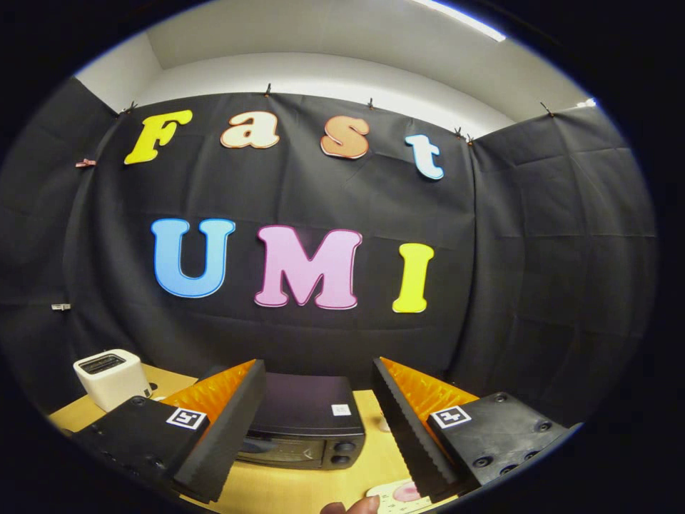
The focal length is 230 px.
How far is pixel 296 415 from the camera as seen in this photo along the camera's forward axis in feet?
1.014

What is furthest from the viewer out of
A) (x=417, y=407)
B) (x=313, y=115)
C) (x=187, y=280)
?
(x=313, y=115)

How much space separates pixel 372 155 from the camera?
87.0cm

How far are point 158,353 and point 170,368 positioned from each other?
85 mm

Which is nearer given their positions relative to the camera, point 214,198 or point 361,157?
point 214,198

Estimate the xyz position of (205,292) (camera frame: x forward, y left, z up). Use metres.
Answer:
(0.677, 0.453, -0.133)

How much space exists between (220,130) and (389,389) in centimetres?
103.0

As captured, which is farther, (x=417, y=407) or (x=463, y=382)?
(x=463, y=382)

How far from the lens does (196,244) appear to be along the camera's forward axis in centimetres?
67.8

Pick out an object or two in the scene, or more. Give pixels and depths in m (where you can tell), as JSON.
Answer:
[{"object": "small white box-shaped appliance", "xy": [110, 378]}, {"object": "black toaster oven", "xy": [303, 421], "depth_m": 0.294}, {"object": "pale plate", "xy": [392, 497]}, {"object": "wooden table", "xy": [283, 492]}]

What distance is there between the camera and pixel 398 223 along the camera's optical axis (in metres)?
0.874

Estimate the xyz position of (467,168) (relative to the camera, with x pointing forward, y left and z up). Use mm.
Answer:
(1003, -656, 521)

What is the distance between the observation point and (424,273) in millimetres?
889

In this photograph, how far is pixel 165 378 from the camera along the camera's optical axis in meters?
0.550

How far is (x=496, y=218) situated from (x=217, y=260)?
1.174 metres

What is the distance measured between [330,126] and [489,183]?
807mm

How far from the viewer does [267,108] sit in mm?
765

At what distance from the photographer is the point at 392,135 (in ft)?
2.958
